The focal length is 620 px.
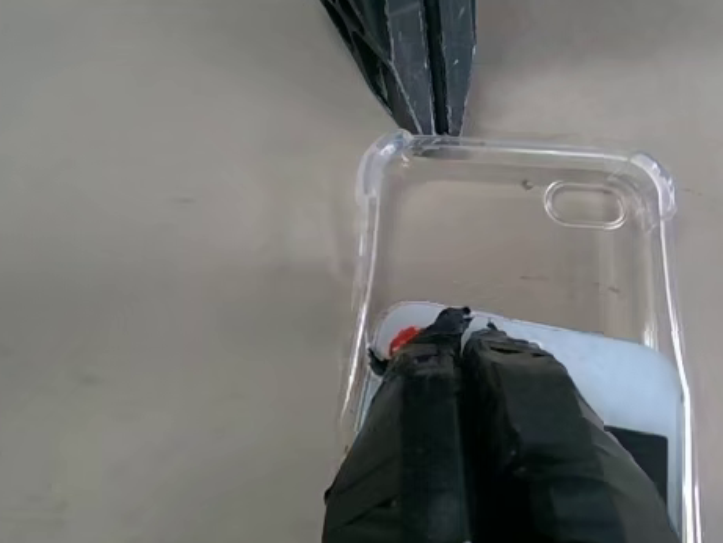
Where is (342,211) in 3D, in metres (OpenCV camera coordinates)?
(-0.003, -0.011, 0.113)

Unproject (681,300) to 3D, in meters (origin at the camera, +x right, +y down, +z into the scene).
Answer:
(0.058, 0.005, 0.109)

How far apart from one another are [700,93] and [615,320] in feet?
0.179

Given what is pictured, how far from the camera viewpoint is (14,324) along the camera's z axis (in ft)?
0.349

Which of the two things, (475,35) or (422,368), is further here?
(475,35)

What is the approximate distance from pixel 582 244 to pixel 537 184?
0.014m

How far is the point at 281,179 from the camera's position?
11.5 cm

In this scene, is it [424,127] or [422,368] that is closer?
[422,368]

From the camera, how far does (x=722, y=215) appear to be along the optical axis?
0.382 feet

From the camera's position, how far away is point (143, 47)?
0.123 meters

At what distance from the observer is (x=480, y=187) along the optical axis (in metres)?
0.115

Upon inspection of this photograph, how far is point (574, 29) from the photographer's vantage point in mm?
126

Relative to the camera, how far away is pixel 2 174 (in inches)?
4.52

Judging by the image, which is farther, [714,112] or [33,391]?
[714,112]

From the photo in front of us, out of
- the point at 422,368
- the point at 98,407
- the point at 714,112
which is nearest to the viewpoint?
the point at 422,368

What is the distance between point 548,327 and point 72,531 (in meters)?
0.083

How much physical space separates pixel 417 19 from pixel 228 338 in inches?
2.63

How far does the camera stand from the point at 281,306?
0.355ft

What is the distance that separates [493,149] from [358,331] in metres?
0.043

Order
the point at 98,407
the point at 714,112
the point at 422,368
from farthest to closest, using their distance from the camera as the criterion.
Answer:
the point at 714,112 > the point at 98,407 > the point at 422,368

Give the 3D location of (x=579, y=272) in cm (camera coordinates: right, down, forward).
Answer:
(4.0, 0.0, 11.1)

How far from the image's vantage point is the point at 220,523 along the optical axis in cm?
9.7

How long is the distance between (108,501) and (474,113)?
93 mm
